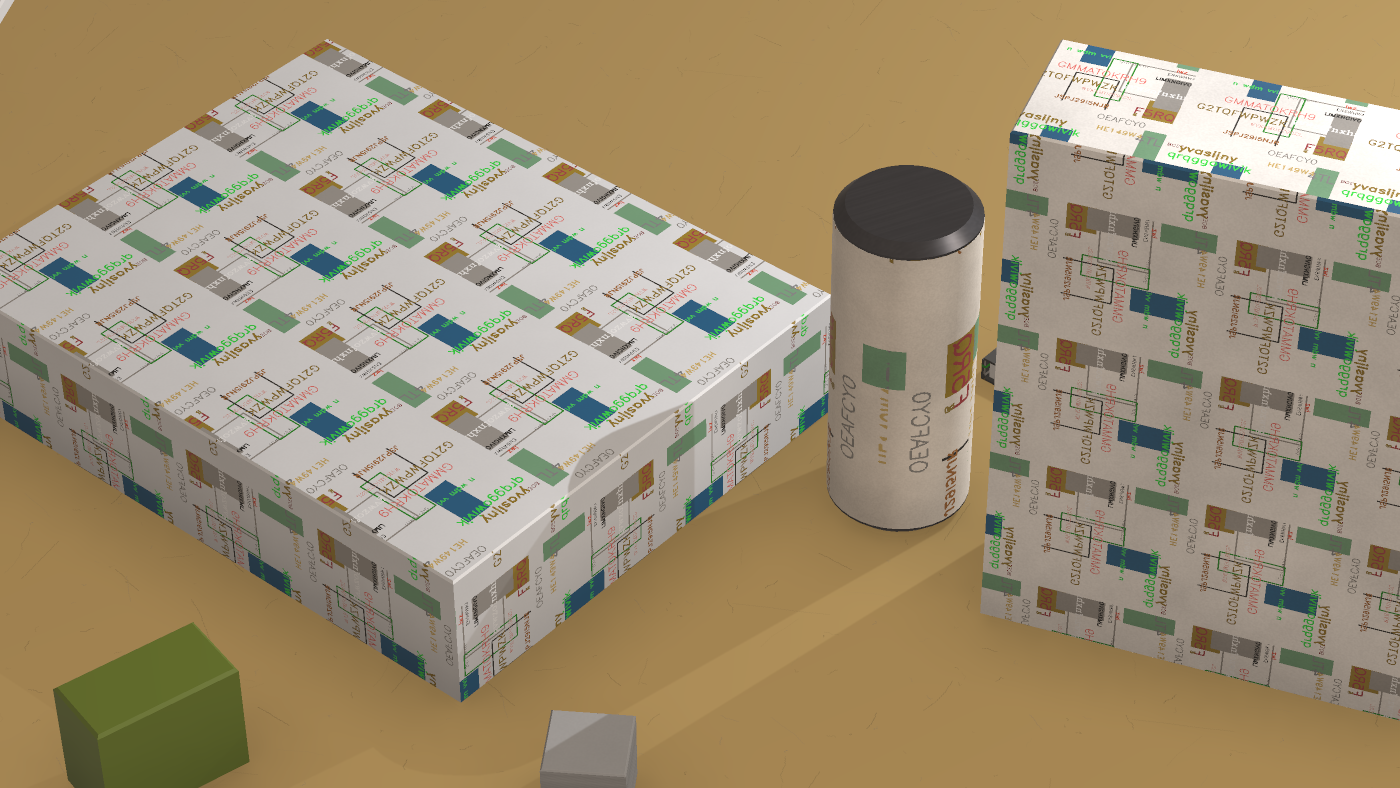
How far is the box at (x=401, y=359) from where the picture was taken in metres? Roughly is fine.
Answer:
1.3
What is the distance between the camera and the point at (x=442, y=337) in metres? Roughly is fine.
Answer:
1.3
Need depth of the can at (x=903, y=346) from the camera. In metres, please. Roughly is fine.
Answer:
1.3
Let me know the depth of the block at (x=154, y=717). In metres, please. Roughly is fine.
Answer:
1.2
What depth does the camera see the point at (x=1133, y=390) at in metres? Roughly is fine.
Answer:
1.2
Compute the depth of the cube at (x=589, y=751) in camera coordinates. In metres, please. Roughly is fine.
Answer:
1.2
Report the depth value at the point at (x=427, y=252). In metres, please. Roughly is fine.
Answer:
1.4
